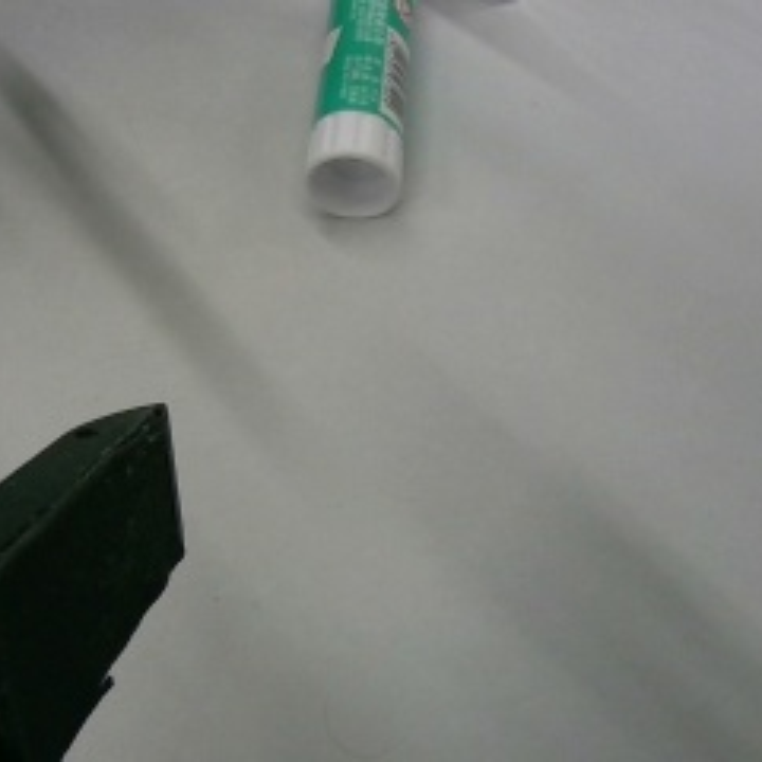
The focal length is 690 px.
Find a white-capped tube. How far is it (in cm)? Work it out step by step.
Position in the image: (354, 166)
Opposite edges: (318, 104), (400, 109)
Span in the image = sqrt((400 - 318)**2 + (109 - 104)**2) = 82 px
Physical span ~ 2.2 cm
Depth = focal length * physical span / span in the image = 690 * 2.2 / 82 = 18.5 cm
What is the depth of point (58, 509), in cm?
6.8
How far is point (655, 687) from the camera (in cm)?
13.4
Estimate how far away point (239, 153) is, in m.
0.207
